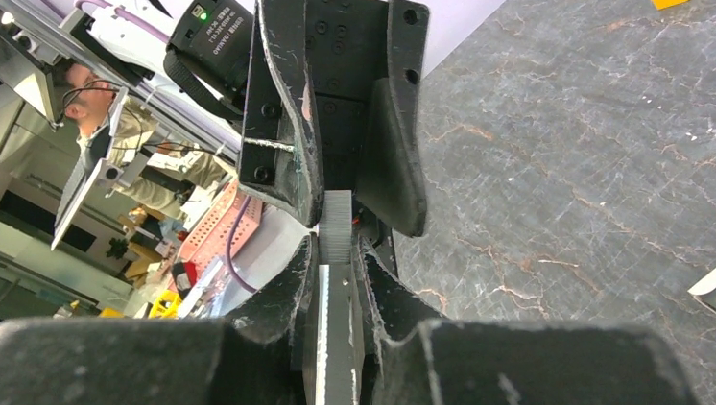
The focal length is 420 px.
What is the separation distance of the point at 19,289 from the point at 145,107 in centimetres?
584.7

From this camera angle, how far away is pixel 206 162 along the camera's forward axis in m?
1.395

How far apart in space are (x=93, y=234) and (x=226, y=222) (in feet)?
18.357

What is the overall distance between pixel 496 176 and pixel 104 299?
20.677 ft

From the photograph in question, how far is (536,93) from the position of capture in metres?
0.480

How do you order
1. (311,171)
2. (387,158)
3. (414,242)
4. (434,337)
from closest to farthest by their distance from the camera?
1. (434,337)
2. (311,171)
3. (387,158)
4. (414,242)

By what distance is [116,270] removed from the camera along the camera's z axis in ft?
18.302

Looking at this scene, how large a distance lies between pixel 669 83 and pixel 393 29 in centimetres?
29.2

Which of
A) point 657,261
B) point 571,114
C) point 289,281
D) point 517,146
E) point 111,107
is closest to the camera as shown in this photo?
point 289,281

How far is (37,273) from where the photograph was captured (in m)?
5.116

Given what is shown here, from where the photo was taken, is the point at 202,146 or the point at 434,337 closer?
the point at 434,337

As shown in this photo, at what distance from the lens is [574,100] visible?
0.426 metres

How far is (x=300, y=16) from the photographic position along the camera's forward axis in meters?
0.177

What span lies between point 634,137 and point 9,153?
6362 millimetres

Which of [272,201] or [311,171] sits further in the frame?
[272,201]

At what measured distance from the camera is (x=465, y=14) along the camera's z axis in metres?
0.744

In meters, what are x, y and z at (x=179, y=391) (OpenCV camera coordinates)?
(-0.013, 0.014, 0.030)

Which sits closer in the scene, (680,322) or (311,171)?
(311,171)

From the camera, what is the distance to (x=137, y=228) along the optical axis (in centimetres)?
535.9

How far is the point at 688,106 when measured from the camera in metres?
0.328

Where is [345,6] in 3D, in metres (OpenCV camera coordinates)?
(-0.006, -0.095, 0.199)

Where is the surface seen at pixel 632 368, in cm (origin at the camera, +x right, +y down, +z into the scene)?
(2.1, 1.3, 3.2)

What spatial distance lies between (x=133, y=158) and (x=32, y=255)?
18.535ft
